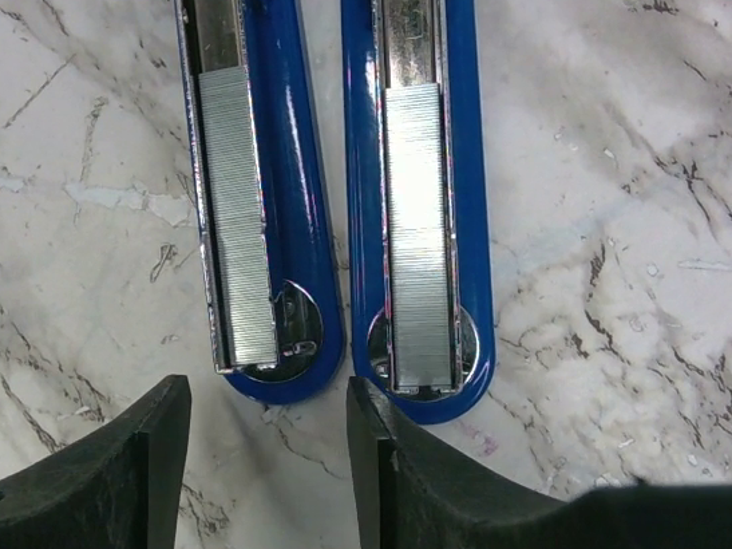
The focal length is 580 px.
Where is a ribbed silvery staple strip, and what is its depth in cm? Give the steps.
Position in the image: (226, 107)
Edges: (222, 68), (253, 365)
Span in the image = sqrt((253 - 222)^2 + (365 - 68)^2) = 299 px
True span ≈ 7.0 cm
Depth = focal length * true span / span in the image = 580 * 7.0 / 299 = 13.6 cm
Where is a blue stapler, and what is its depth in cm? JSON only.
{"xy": [253, 147], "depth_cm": 13.5}
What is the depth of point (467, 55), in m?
0.145
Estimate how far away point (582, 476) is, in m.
0.152
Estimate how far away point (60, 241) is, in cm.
17.8
